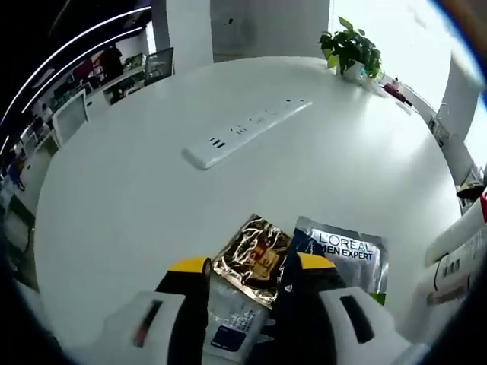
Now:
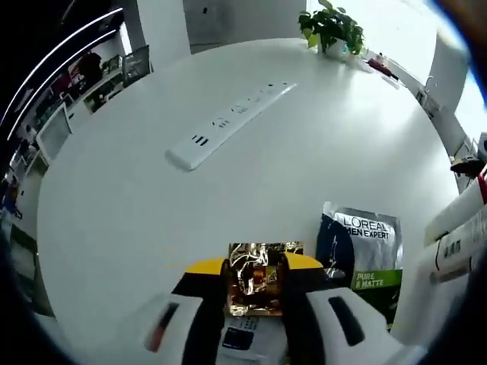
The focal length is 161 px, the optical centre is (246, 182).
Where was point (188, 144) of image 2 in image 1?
[205, 145]
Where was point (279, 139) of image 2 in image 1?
[292, 152]
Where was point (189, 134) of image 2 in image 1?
[206, 136]
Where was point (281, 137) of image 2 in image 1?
[294, 150]
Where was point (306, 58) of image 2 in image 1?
[324, 78]
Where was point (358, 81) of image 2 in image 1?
[372, 105]
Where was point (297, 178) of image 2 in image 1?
[306, 189]
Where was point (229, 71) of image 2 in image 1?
[250, 83]
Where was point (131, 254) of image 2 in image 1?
[132, 241]
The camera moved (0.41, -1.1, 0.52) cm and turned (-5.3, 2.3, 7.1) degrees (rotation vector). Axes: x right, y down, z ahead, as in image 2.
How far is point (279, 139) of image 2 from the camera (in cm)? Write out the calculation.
In image 1: (292, 152)
Lens distortion: small
With the camera's turn undone = (292, 152) rotated by (5.3, -2.3, -7.1) degrees = (281, 132)
Shift in y = 132 - 139 = -7 px, too small to triangulate
Depth by eye: about 19.5 cm
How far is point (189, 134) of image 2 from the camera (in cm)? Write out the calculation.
In image 1: (206, 136)
Lens distortion: too large to triangulate
Depth by eye: about 20.9 cm
